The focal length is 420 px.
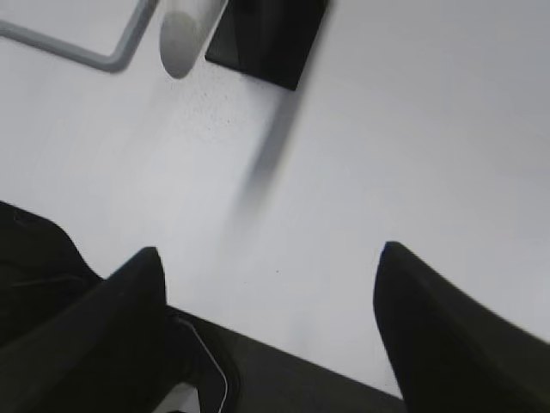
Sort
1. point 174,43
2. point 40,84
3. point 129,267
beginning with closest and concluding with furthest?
1. point 129,267
2. point 174,43
3. point 40,84

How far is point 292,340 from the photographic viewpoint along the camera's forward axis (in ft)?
0.954

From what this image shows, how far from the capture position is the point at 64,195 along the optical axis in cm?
31.0

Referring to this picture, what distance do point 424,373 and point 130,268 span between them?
0.071 m

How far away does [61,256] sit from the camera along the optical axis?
0.303 meters

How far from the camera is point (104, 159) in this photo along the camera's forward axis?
31.7 cm

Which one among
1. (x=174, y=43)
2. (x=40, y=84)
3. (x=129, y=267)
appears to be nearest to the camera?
(x=129, y=267)

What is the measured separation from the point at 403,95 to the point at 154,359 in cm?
28.8

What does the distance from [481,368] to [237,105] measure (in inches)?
11.34

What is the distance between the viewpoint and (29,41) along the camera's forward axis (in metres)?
0.333

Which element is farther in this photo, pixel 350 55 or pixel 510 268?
pixel 350 55

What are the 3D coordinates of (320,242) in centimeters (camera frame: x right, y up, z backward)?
(3.2, -3.8, -30.7)

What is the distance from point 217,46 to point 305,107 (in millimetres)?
86

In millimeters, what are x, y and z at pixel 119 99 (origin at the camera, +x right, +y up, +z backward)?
(-122, 71, -329)

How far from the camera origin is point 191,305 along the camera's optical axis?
0.295 meters

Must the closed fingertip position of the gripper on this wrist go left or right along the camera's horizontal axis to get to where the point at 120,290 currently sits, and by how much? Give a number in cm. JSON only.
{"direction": "left", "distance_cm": 3.3}

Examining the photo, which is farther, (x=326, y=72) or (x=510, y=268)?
(x=326, y=72)

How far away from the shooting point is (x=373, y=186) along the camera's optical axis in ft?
1.044

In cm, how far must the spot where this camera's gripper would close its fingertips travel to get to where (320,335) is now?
18.9

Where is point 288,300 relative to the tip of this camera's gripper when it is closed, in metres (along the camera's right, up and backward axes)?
(0.009, -0.052, -0.176)

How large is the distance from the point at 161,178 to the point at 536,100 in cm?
29.9

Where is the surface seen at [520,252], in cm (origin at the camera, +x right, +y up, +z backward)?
(17.7, -4.5, -30.9)

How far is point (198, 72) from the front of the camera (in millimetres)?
336

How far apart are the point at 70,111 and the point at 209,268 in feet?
0.531

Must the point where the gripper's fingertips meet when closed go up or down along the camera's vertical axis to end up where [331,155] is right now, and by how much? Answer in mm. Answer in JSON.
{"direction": "up", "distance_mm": 53}

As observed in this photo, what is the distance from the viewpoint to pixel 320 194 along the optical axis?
1.036 feet
